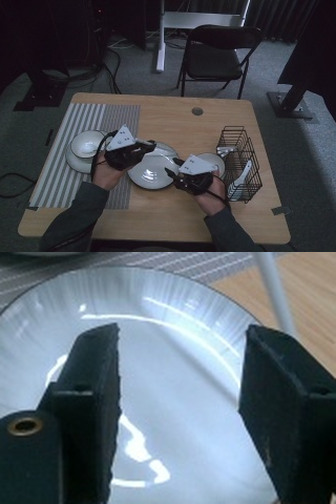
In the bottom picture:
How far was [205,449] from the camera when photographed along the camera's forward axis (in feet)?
0.792

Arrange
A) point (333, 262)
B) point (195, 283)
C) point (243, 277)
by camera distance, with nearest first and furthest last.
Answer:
point (195, 283), point (243, 277), point (333, 262)

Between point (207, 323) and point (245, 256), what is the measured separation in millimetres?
149

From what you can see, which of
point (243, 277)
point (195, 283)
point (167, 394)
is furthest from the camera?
point (243, 277)

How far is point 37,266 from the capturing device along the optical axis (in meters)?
0.320

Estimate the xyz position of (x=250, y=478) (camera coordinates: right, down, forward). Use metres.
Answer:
(0.042, 0.051, 0.223)

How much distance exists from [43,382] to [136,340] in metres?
0.071

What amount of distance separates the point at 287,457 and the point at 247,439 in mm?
168

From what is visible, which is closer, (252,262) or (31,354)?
(31,354)

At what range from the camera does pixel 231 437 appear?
248 millimetres

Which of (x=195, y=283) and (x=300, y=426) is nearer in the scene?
(x=300, y=426)

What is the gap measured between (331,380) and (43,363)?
194 millimetres

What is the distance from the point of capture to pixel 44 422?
0.069 metres

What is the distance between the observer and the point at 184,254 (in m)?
0.378

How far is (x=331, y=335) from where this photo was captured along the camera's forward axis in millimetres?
353

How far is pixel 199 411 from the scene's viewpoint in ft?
0.846

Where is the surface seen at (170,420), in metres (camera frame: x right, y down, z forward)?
(0.001, 0.025, 0.250)

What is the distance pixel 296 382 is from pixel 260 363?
0.017 m

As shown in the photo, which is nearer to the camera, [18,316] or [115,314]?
[18,316]

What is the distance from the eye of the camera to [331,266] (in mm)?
425

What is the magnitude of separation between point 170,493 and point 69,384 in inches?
6.12

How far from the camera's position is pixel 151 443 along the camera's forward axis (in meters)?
0.237

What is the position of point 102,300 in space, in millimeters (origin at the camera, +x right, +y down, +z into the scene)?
(-44, -52, 273)
